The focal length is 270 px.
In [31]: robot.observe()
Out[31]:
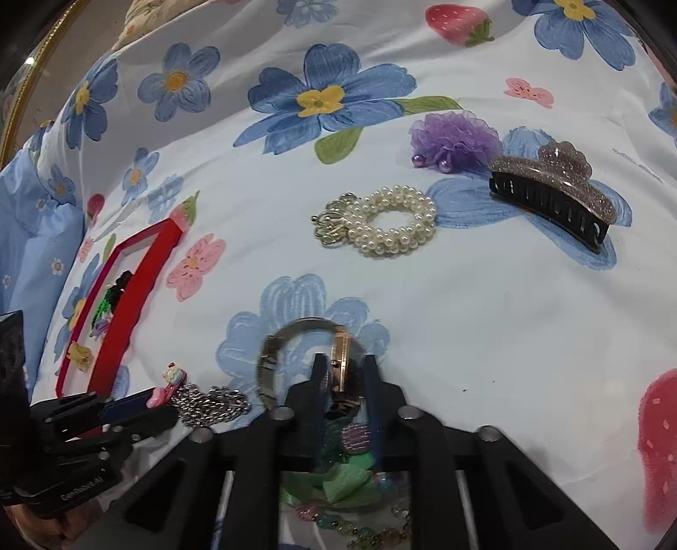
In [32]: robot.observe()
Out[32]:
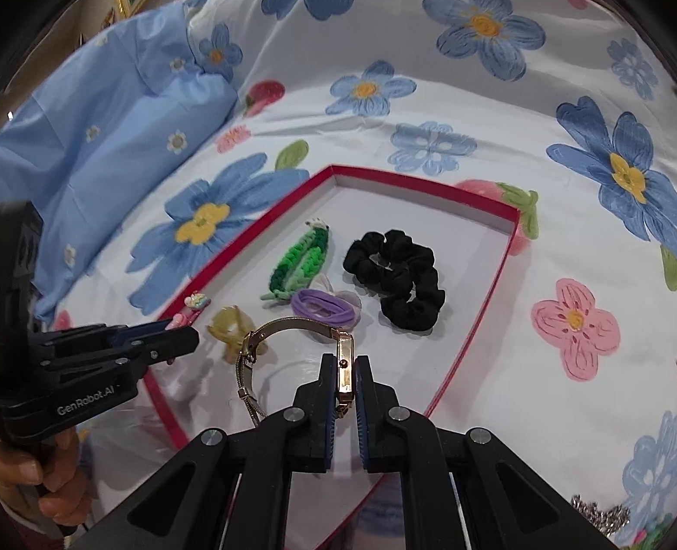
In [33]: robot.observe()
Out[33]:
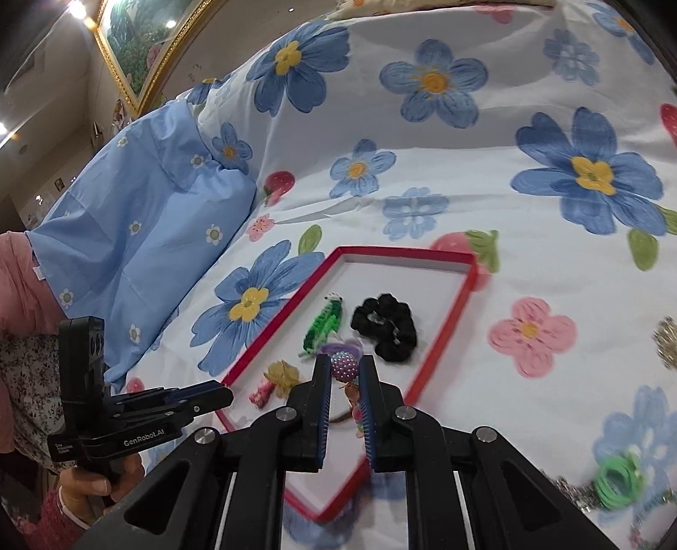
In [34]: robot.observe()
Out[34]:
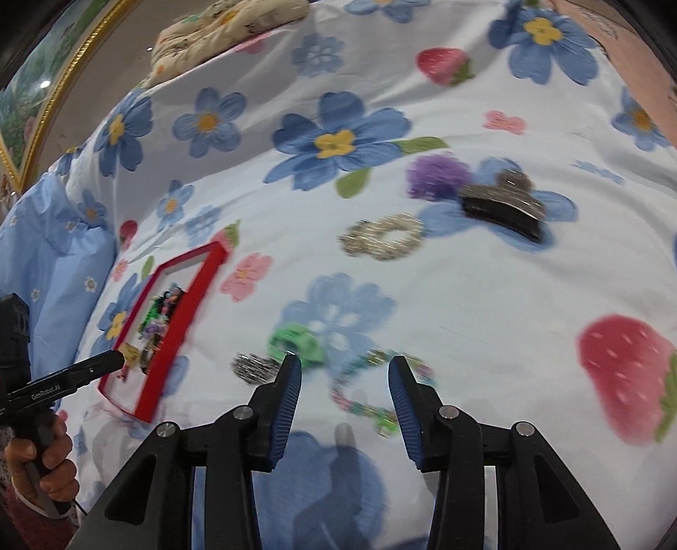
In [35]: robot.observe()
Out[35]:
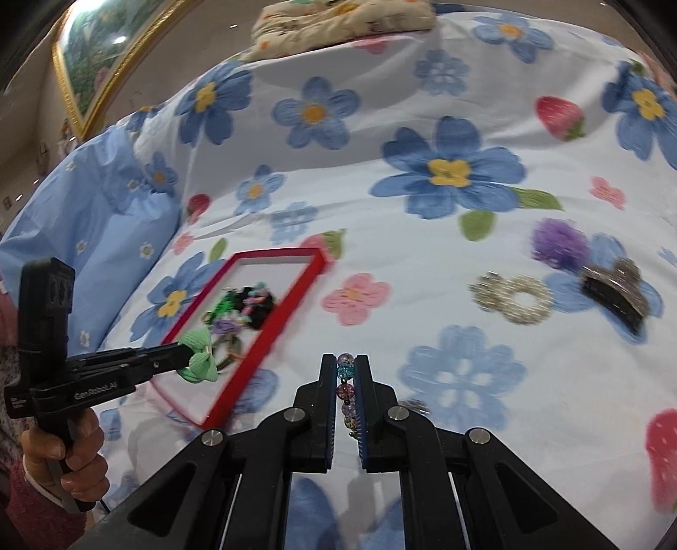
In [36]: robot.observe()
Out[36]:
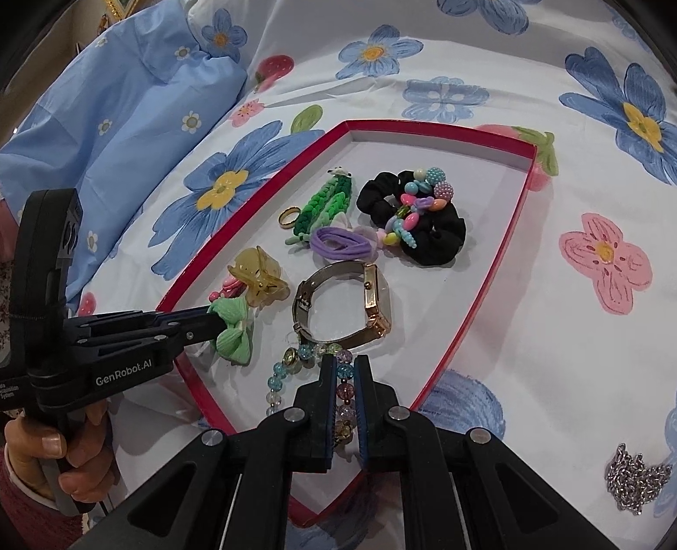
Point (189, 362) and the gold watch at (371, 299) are 141 millimeters apart.
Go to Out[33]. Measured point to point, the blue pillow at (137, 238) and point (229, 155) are 370 millimeters apart.
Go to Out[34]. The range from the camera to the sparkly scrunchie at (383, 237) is 265 millimeters.
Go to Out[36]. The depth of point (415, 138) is 239 millimeters.
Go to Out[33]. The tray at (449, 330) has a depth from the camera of 224 millimeters.
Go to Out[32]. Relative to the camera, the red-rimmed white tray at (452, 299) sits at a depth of 178 millimeters.
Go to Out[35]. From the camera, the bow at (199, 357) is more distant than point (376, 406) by 100 millimeters.
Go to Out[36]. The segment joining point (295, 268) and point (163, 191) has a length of 405 millimeters.
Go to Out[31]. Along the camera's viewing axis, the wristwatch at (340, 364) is 115 millimeters out.
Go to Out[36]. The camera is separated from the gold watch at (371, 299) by 134 millimeters.
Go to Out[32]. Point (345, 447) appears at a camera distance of 128 millimeters.
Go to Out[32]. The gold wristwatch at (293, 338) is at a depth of 185 millimeters.
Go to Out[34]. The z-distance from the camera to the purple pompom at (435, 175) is 272 millimeters.
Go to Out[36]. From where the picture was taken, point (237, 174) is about 333 millimeters away.
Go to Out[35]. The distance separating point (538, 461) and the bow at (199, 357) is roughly 269 millimeters.
